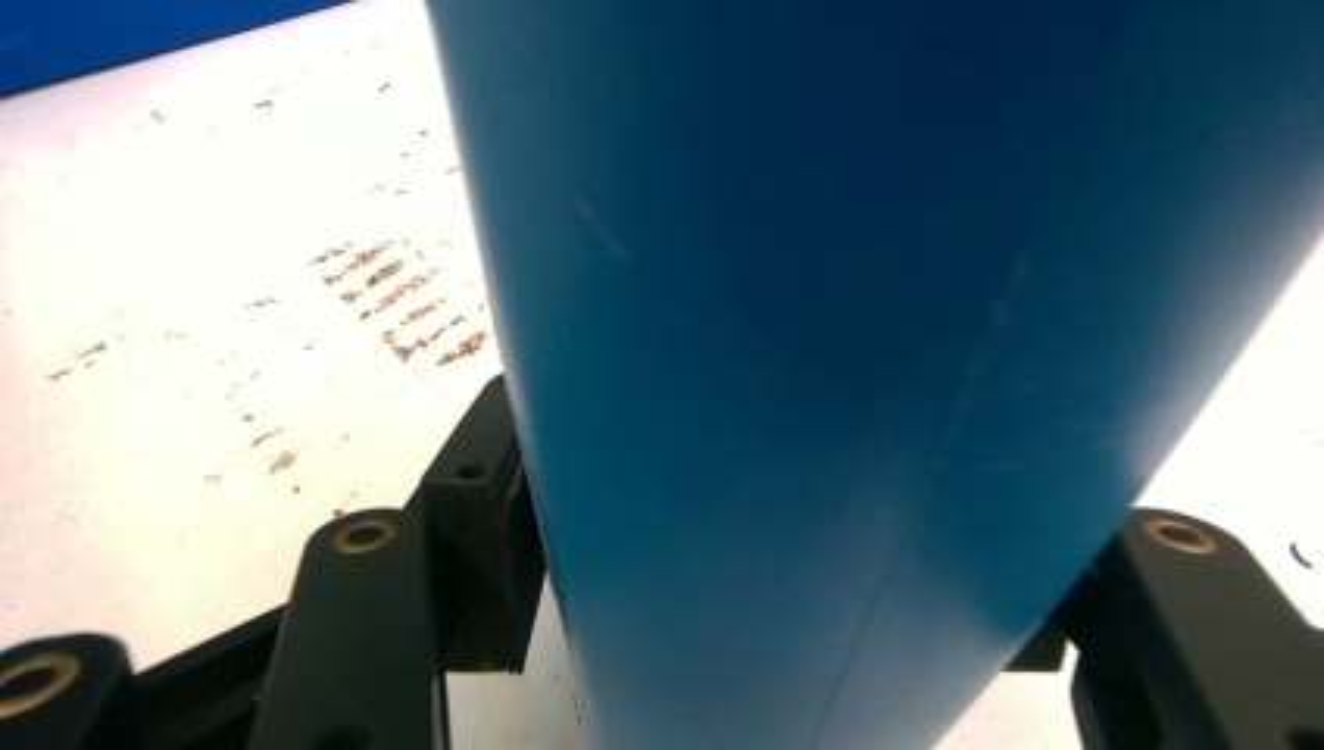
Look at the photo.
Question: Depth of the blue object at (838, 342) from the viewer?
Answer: about 0.049 m

